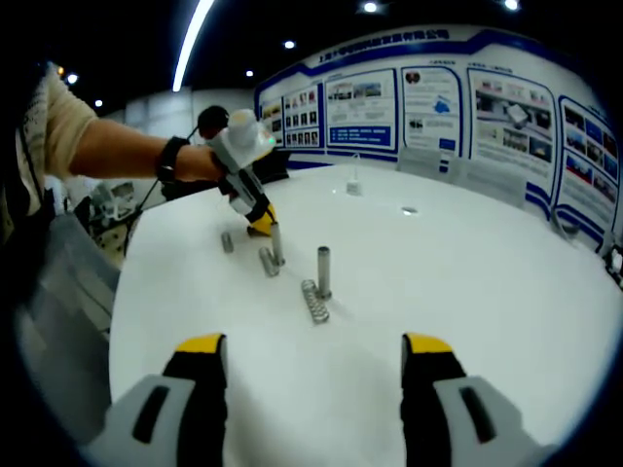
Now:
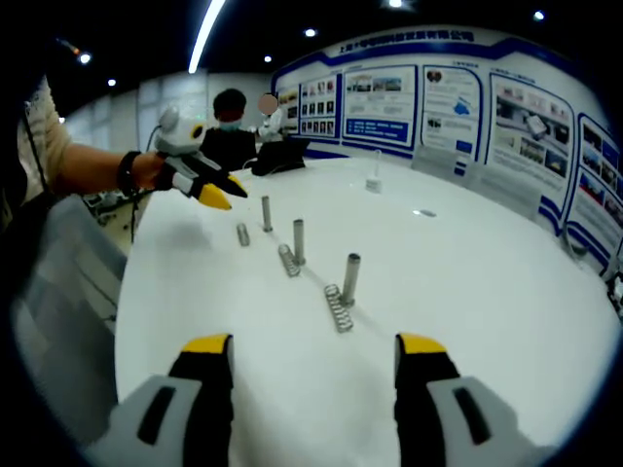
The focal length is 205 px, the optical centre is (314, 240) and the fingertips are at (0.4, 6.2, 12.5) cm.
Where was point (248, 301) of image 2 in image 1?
[232, 301]
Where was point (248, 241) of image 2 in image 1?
[232, 248]
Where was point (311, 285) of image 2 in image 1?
[290, 283]
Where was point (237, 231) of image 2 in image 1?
[221, 239]
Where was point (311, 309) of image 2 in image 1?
[292, 307]
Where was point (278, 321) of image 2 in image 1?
[260, 318]
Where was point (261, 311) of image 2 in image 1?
[244, 310]
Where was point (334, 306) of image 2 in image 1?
[310, 300]
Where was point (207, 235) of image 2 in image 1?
[194, 244]
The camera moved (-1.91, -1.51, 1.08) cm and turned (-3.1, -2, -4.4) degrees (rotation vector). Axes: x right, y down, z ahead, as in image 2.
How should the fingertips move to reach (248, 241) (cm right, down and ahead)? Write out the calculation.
Same point in image 1: (232, 248)
Lens distortion: small
Without the rotation = (232, 248) rotated by (3.1, 2, 4.4) degrees = (240, 231)
Shift in y = 231 - 241 = -10 px
Pixels from centre = 231 - 240 = -9 px
Depth = (focal length × move down - pixels from centre × move ahead) / shift = (205 × (-1.51) - (-9) × 1.08) / (-10) = (-309.55 - (-9.72)) / (-10) = -299.83 / (-10) = 30.0 cm
Right of the camera ≈ -10.1 cm
Down from the camera ≈ 0.2 cm
Offset = (right, down, depth) - fingertips = (-10.1, 0.2, 30.0) - (0.4, 6.2, 12.5) = (-10.5, -6.0, 17.5) cm
Between the fingers? no
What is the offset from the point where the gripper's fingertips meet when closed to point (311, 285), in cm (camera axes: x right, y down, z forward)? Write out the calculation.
Same point in image 1: (290, 283)
Lens distortion: small
Without the rotation = (290, 283) rotated by (3.1, 2, 4.4) degrees = (295, 270)
Shift in x = 295 - 311 = -16 px
Pixels from centre = 295 - 314 = -19 px
Depth = (focal length × move right - pixels from centre × move ahead) / shift = (205 × (-1.91) - (-19) × 1.08) / (-16) = (-391.55 - (-20.52)) / (-16) = -371.03 / (-16) = 23.2 cm
Right of the camera ≈ -0.5 cm
Down from the camera ≈ 5.2 cm
Offset = (right, down, depth) - fingertips = (-0.5, 5.2, 23.2) - (0.4, 6.2, 12.5) = (-0.9, -1.0, 10.7) cm
Between the fingers? no
